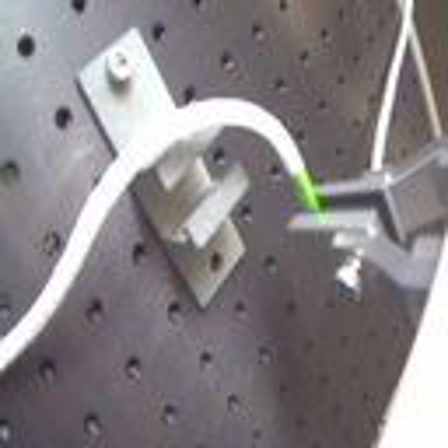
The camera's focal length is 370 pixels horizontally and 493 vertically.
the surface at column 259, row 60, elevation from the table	0.0 centimetres
